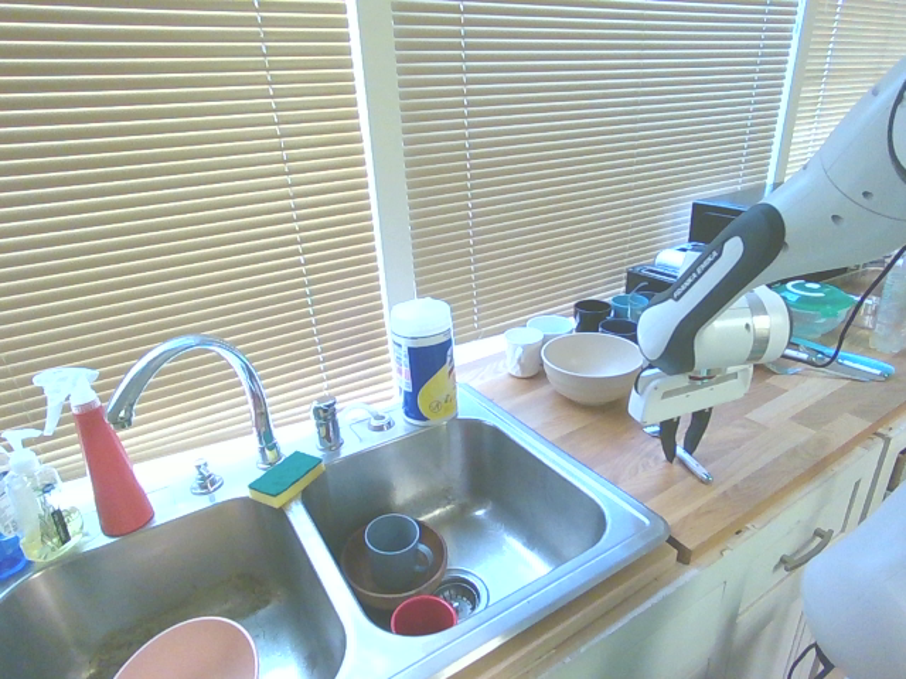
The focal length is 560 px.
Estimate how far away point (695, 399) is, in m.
0.822
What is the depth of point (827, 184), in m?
0.466
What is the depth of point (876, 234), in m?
0.460
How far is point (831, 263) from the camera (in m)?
0.501
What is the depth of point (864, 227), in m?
0.459
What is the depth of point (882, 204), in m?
0.439
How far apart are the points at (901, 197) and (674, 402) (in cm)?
43.1
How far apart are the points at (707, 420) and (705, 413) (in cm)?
1.6
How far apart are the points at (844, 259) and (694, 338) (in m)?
0.168
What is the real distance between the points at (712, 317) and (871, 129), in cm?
22.2
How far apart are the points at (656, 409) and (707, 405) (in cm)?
9.6
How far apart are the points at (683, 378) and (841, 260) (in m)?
0.324
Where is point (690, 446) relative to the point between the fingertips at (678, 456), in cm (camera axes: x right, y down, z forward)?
1.8, -1.6, -0.1
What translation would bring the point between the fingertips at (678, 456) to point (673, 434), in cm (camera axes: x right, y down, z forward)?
-2.6, -4.2, -4.4
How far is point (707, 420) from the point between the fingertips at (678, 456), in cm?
7.5
